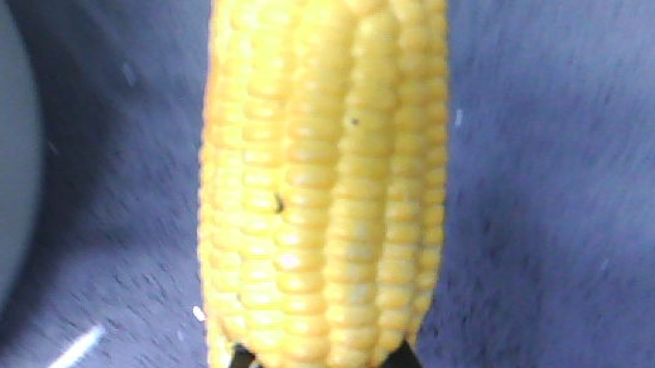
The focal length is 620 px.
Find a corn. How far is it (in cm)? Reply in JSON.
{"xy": [323, 153], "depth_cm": 9.4}
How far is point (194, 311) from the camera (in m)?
0.267
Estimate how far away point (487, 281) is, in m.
0.267
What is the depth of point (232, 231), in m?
0.101
